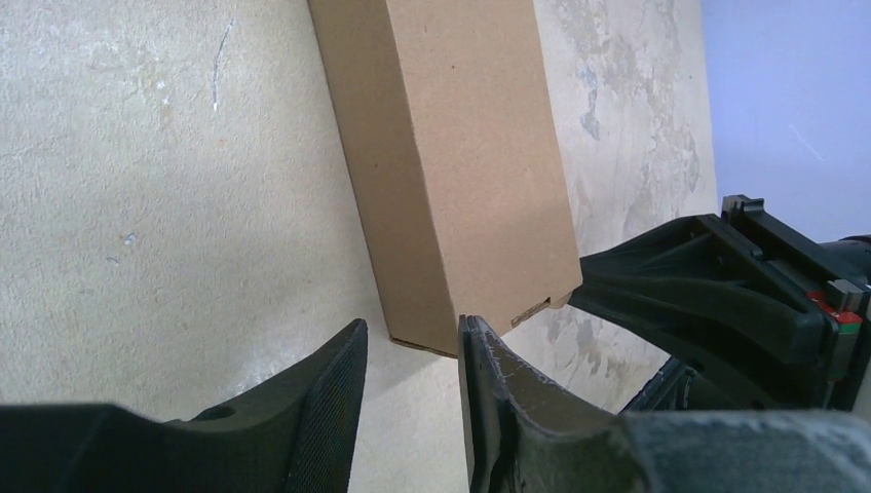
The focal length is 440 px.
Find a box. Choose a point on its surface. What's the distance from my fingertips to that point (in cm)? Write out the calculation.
Where the fingertips would meet: pixel (419, 322), depth ≈ 14.8 cm
Box: pixel (433, 64), depth ≈ 16.2 cm
Ahead = object depth - fingertip depth = 16.2 - 14.8 = 1.4 cm
Right of the fingertips ≈ 0.5 cm
Down from the fingertips ≈ -9.2 cm
Straight-line distance = √(ahead² + right² + down²) = √(1.4² + 0.5² + (-9.2)²) = 9.3 cm
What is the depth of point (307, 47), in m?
0.183
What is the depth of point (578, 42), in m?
0.345
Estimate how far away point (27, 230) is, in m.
0.122
